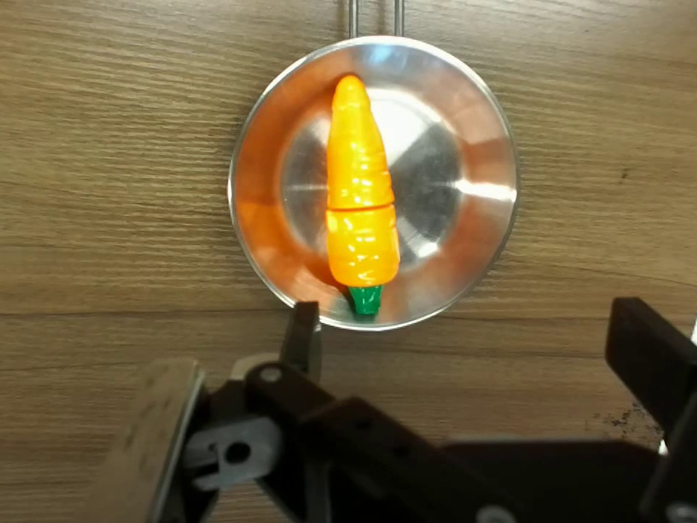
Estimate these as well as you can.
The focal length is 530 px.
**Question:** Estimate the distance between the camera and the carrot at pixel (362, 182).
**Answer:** 24.2 cm

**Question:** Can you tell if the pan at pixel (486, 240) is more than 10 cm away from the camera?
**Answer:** yes

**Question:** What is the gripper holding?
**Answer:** Nothing; it's open and empty.

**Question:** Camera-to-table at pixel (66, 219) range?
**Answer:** 26.8 cm

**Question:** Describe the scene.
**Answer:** A shiny metal pan sits on a brown wood-grain surface, with an orange toy carrot with a green top lying inside it. The black jaws of a gripper are visible along the bottom of the view.

